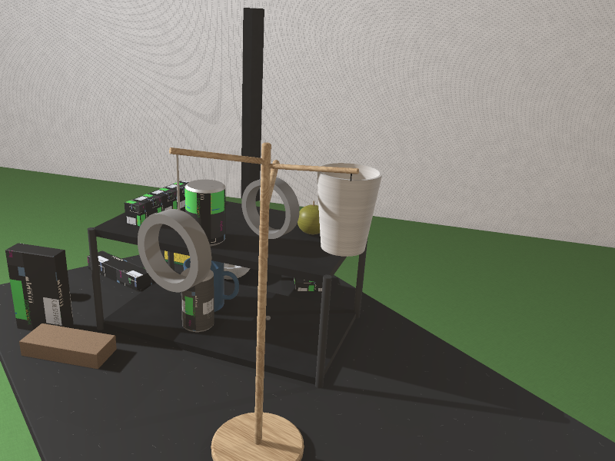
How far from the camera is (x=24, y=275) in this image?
3.611 ft

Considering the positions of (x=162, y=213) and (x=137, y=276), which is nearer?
(x=162, y=213)

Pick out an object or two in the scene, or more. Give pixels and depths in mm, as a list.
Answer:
- box [154,203]: 1136 mm
- can [207,207]: 1008 mm

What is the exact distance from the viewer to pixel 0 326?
115.5 centimetres

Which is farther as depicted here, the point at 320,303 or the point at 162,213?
the point at 320,303

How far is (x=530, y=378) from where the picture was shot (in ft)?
8.070

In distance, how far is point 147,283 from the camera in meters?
1.350

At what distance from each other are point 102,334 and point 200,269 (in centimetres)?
53.7

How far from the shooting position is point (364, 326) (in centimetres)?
123.5

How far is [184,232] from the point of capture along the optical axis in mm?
646

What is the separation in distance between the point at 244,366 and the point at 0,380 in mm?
1652

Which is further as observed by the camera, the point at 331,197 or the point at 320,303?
the point at 320,303

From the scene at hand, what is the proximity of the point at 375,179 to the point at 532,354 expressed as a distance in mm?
2300

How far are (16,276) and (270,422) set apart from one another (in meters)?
0.595

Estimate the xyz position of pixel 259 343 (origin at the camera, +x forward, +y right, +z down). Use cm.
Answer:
(79.9, -6.9, 16.2)

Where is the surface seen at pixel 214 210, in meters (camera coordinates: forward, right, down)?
(1.016, -0.169, -0.036)

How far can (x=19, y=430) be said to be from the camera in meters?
1.997

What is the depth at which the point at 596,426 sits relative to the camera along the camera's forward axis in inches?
86.08
